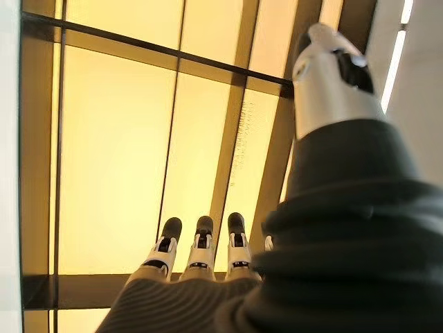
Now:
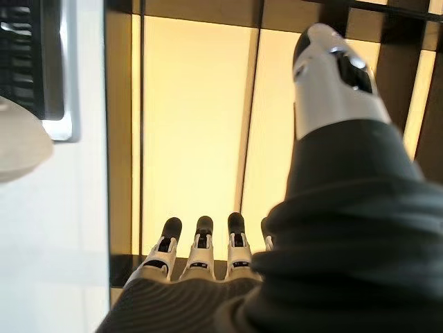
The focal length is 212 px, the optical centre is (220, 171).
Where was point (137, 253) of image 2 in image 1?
[53, 273]
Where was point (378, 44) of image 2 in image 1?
[275, 99]
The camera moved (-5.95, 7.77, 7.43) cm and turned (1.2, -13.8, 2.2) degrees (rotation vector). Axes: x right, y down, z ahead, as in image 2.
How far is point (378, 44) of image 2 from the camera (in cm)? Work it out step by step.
Same point in image 1: (275, 99)
Lens distortion: small
Without the rotation = (275, 99) rotated by (-1.2, 13.8, -2.2) degrees = (331, 94)
Parallax in y = 94 - 44 = 50 px
Pixels from centre = 94 - 171 = -77 px
Depth = (focal length × move down - pixels from centre × move ahead) / parallax = (212 × 7.77 - (-77) × 7.43) / 50 = (1647.24 - (-572.11)) / 50 = 2219.35 / 50 = 44.4 cm
